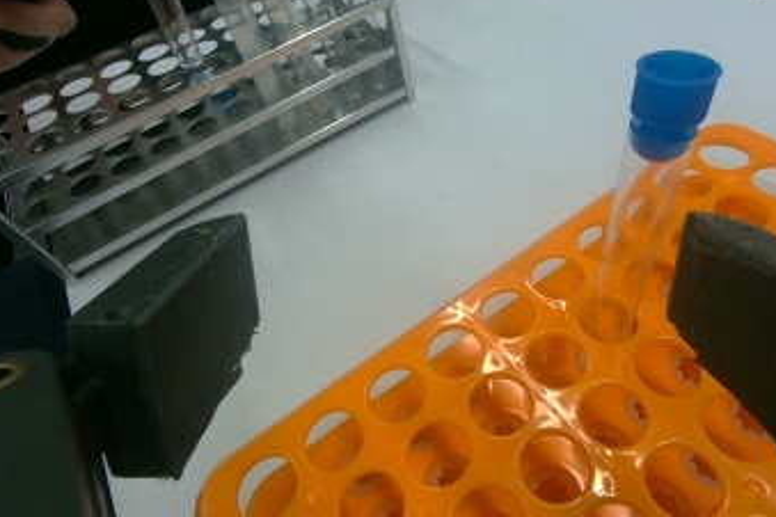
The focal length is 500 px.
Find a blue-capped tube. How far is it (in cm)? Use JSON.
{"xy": [678, 76], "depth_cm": 10.2}
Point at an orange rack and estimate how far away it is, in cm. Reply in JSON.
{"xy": [513, 415], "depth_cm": 14.6}
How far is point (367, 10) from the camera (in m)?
0.290
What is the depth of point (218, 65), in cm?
27.2
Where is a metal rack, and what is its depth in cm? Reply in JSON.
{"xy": [83, 131], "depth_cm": 24.8}
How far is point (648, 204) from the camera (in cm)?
11.9
